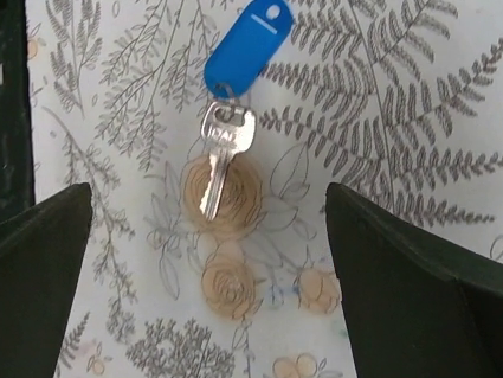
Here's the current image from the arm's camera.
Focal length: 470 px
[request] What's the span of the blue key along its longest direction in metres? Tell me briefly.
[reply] The length of the blue key is about 0.049 metres.
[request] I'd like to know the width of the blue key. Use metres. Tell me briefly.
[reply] The physical width of the blue key comes out to 0.022 metres.
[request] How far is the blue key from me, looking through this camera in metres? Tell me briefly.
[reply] The z-distance from the camera to the blue key is 0.196 metres.
